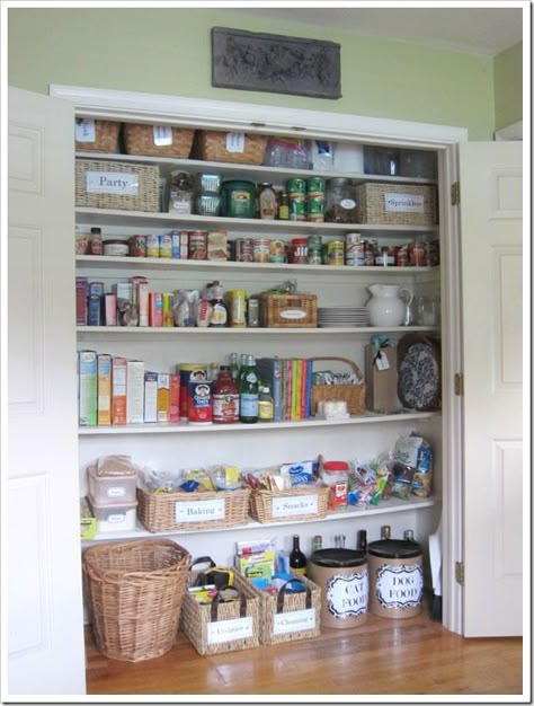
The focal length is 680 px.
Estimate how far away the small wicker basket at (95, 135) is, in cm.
288.3
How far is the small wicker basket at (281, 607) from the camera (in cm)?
294.9
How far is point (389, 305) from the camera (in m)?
3.477
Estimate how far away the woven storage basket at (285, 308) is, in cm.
325.8
